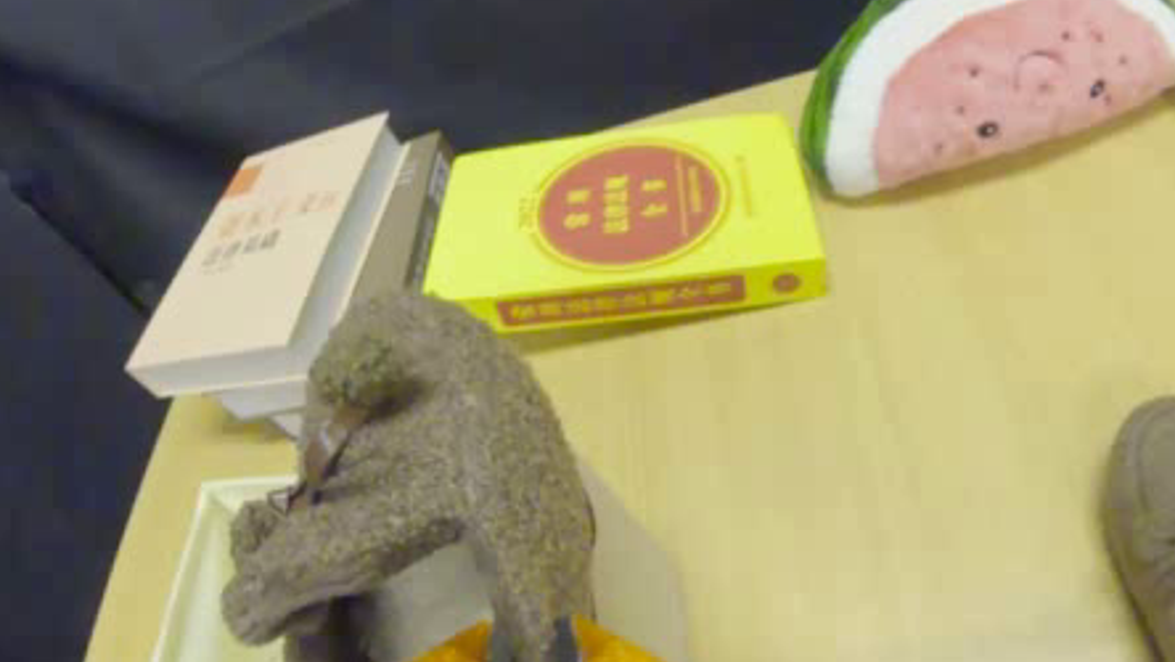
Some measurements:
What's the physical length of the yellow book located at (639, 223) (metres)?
0.264
